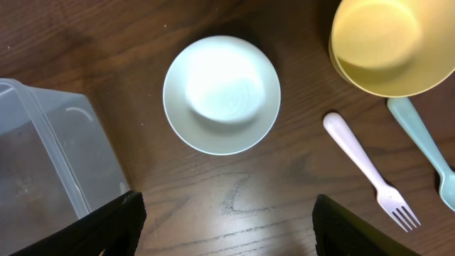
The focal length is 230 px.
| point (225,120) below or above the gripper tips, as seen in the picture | above |
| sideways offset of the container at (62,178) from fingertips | left 0.145 m |
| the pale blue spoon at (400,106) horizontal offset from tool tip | right 0.193 m |
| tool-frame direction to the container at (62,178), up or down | down |
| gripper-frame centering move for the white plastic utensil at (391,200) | right 0.193 m / down 0.118 m |
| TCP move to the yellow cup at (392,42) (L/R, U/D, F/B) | right 0.183 m / up 0.052 m / forward 0.196 m |
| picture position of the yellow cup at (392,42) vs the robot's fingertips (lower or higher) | higher |
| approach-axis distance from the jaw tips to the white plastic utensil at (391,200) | 0.137 m |
